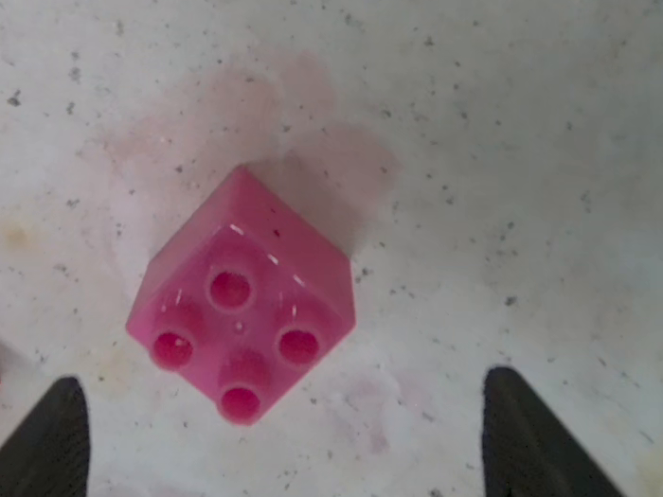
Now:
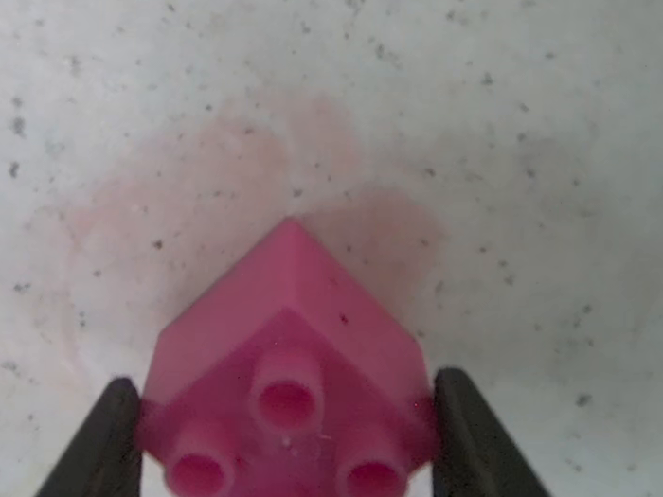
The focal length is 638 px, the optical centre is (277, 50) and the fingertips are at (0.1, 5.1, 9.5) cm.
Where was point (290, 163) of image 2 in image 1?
[281, 105]
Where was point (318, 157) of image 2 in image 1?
[302, 100]
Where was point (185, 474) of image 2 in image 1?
[163, 348]
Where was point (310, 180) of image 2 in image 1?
[296, 118]
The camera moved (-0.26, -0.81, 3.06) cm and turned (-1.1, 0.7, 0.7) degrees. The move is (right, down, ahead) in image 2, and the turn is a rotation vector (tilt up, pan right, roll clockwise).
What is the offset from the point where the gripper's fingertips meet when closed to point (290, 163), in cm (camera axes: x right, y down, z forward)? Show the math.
Same point in image 1: (281, 105)
Lens distortion: small
Without the rotation = (281, 105) rotated by (1.1, -0.7, -0.7) degrees = (274, 93)
Disparity in y = 93 - 163 = -70 px
Pixels from centre = 93 - 50 = 43 px
Depth = (focal length * move down - pixels from centre * move ahead) / disparity = (638 * (-0.81) - 43 * 3.06) / (-70) = (-516.78 - 131.58) / (-70) = -648.36 / (-70) = 9.3 cm
Right of the camera = (x - centre x) * depth / focal length = (290 - 277) * 9.3 / 638 = 0.2 cm
Down from the camera = (y - centre y) * depth / focal length = (163 - 50) * 9.3 / 638 = 1.6 cm
From the fingertips = (right, down, depth) - fingertips = (0.2, 1.6, 9.3) - (0.1, 5.1, 9.5) = (0.1, -3.5, -0.2) cm
Would closing now pinch that exact spot? no
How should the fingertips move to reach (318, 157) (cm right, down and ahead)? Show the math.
Same point in image 1: (302, 100)
Lens distortion: small
Without the rotation = (302, 100) rotated by (1.1, -0.7, -0.7) degrees = (295, 87)
Disparity in y = 87 - 157 = -70 px
Pixels from centre = 87 - 50 = 37 px
Depth = (focal length * move down - pixels from centre * move ahead) / disparity = (638 * (-0.81) - 37 * 3.06) / (-70) = (-516.78 - 113.22) / (-70) = -630 / (-70) = 9.0 cm
Right of the camera = (x - centre x) * depth / focal length = (318 - 277) * 9.0 / 638 = 0.6 cm
Down from the camera = (y - centre y) * depth / focal length = (157 - 50) * 9.0 / 638 = 1.5 cm
From the fingertips = (right, down, depth) - fingertips = (0.6, 1.5, 9.0) - (0.1, 5.1, 9.5) = (0.5, -3.6, -0.5) cm
Would closing now pinch that exact spot? no
